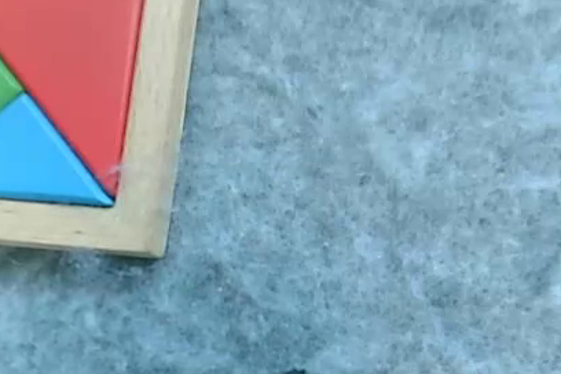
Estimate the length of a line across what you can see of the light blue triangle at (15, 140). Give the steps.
Real span ≈ 2.3 cm
Opposite edges: (11, 197), (19, 97)
Span in the image = √((19 − 11)² + (197 − 97)²) = 100 px
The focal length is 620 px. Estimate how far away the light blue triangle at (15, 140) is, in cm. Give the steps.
Distance from the camera = focal length × real span ÷ span in the image = 620 × 2.3 ÷ 100 = 14.3 cm
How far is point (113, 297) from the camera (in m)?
0.141
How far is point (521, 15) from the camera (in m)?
0.143
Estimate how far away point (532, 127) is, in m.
0.139
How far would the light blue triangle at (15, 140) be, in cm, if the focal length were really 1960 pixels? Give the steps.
Distance from the camera = focal length × real span ÷ span in the image = 1960 × 2.3 ÷ 100 = 45.1 cm
